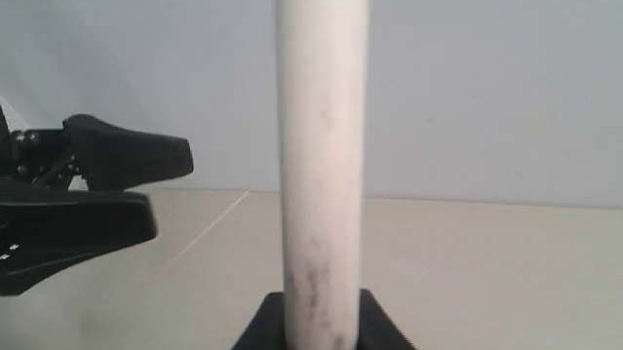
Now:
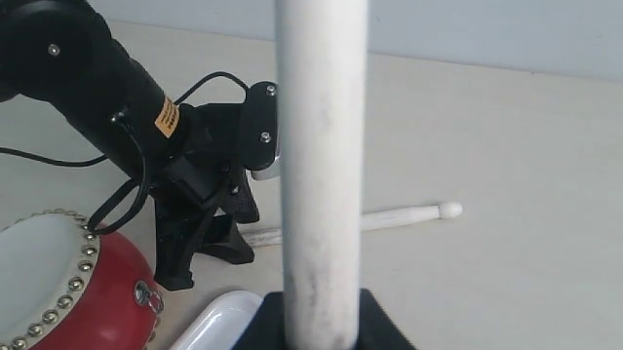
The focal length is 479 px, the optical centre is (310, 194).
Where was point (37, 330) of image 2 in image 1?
out of view
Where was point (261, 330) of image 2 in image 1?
on the gripper
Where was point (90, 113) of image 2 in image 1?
moved
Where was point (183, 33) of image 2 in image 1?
hidden
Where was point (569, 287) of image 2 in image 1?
out of view
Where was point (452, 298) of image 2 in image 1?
out of view
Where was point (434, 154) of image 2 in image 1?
[600, 303]
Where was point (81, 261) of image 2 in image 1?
out of view
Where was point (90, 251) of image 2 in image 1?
out of view
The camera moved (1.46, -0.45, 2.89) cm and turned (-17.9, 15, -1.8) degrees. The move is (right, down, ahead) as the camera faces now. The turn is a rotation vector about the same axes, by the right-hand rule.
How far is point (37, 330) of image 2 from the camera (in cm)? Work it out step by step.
In image 1: out of view, so can't triangulate
Depth by eye ≈ 31.1 cm
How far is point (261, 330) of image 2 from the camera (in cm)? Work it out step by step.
In image 1: it moves with the camera, so can't triangulate
Depth by eye ≈ 9.6 cm
